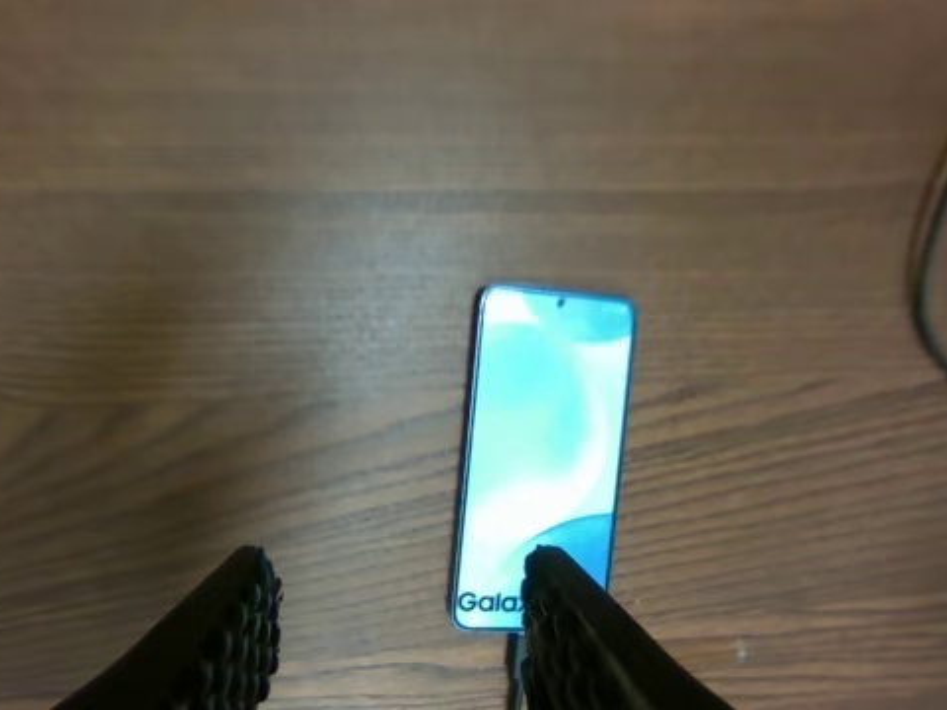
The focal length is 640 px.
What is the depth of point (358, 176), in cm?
27.9
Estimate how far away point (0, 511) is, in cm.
26.3
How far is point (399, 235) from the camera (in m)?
0.284
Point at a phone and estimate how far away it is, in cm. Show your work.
Pixel: (549, 387)
Edges: (465, 454), (618, 470)
Size in pixels = √((618 - 465)² + (470 - 454)²) = 154 px
Actual size ≈ 7.4 cm
Depth = focal length · actual size / size in pixels = 640 · 7.4 / 154 = 30.8 cm
